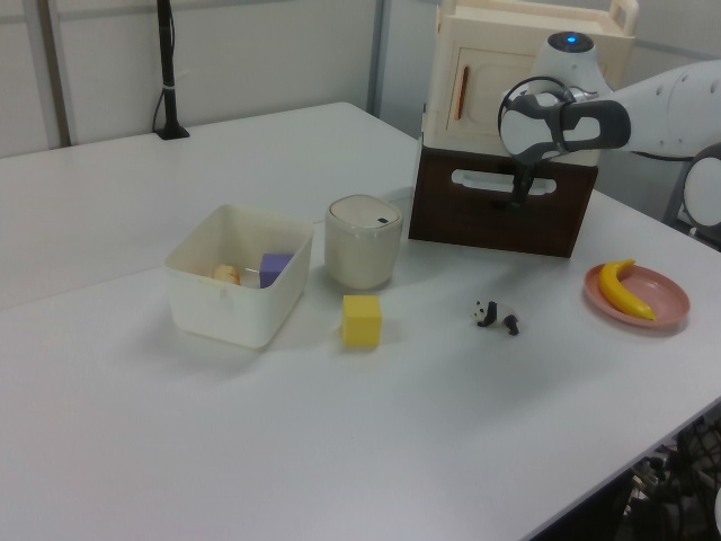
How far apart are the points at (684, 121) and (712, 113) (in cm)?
3.9
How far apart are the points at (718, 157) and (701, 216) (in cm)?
5.9
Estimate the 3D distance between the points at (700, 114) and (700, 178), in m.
0.11
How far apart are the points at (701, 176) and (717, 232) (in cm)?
5.8
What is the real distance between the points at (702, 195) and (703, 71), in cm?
17.6
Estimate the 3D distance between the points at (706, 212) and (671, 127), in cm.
16.1
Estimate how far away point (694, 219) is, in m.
0.70
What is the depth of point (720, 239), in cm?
67.9
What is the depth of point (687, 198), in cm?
70.1
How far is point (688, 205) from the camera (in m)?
0.70
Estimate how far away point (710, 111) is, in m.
0.73
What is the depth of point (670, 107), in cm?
78.4
